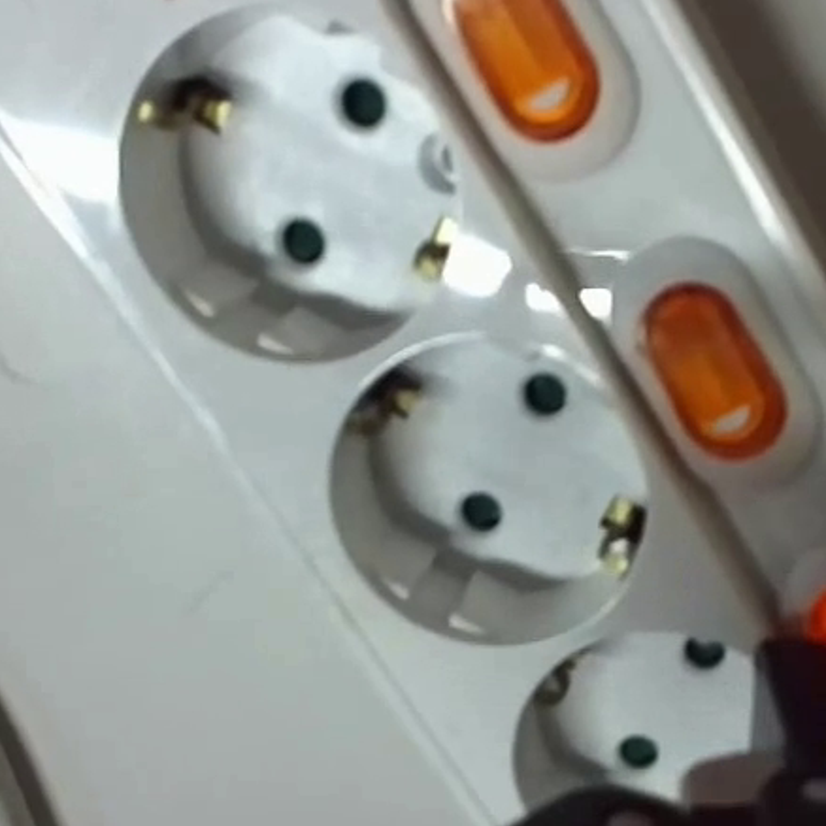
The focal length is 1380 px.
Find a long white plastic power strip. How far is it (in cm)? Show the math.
Location: (389, 268)
Edge pixels: (262, 503), (766, 168)
Size in the image = sqrt((766 - 262)^2 + (503 - 168)^2) = 605 px
Actual size: about 7.8 cm
Distance from the camera = focal length * actual size / size in the image = 1380 * 7.8 / 605 = 17.8 cm
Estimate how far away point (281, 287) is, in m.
0.182
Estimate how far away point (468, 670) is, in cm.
19.1
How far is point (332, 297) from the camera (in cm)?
18.2
